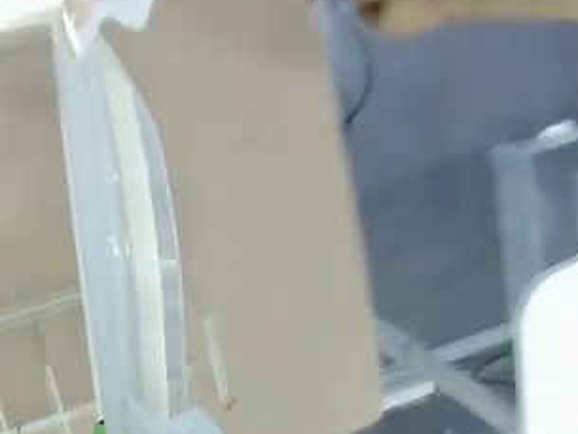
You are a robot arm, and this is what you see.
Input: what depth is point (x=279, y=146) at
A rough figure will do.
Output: Its depth is about 54 centimeters.
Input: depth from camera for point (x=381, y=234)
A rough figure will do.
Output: Roughly 165 centimeters from the viewpoint.
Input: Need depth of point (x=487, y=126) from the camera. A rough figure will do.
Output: That's 172 centimeters.
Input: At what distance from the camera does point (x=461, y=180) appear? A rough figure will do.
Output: That's 171 centimeters.
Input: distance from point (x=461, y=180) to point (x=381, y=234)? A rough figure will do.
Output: Around 26 centimeters.
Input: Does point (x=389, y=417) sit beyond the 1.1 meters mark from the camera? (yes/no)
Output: yes
